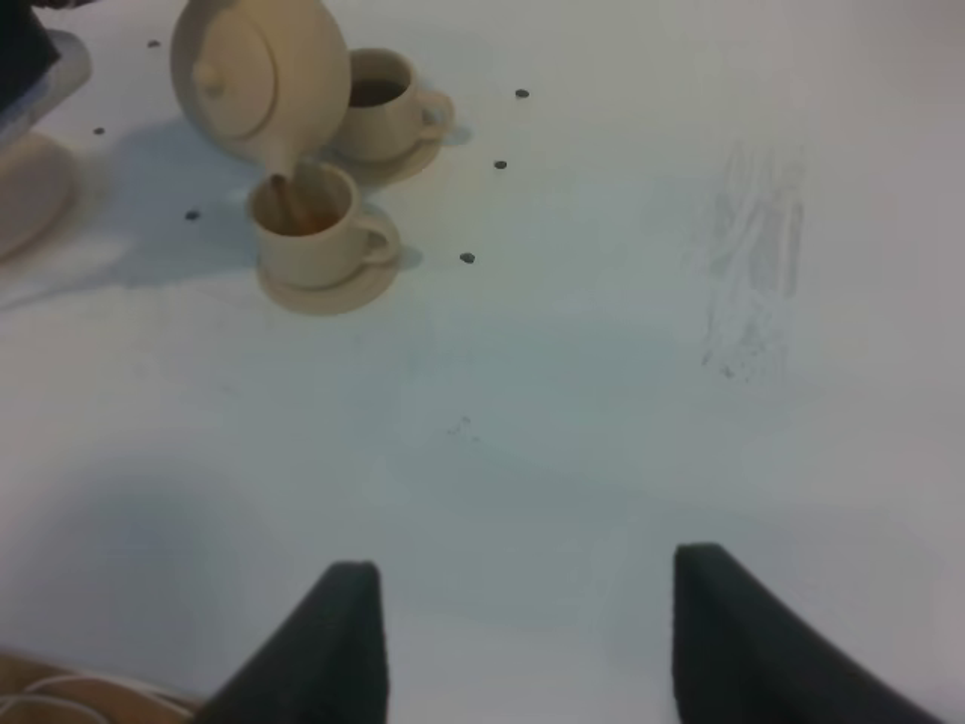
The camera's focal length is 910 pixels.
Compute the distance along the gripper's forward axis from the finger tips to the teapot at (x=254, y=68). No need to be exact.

approx. 31 centimeters

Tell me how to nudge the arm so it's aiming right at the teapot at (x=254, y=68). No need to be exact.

10 centimeters to the left; 4 centimeters up

